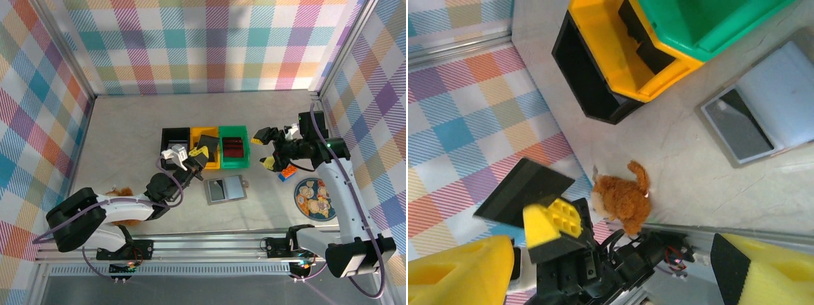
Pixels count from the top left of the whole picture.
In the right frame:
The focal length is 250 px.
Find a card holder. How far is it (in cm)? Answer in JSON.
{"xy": [779, 95], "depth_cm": 25.8}
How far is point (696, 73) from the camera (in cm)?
33.6
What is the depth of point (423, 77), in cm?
74.8
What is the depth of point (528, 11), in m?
0.649
